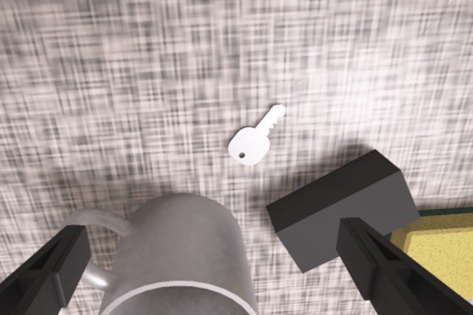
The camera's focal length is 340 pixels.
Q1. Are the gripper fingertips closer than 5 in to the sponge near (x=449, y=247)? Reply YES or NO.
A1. NO

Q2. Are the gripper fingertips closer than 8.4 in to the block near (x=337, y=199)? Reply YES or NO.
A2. YES

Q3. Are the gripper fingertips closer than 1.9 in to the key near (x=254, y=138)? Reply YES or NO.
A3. NO

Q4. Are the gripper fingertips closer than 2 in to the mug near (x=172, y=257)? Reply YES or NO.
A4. NO

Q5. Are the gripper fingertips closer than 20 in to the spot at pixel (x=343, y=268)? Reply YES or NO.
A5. YES

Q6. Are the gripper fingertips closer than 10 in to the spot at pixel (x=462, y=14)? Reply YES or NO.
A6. YES

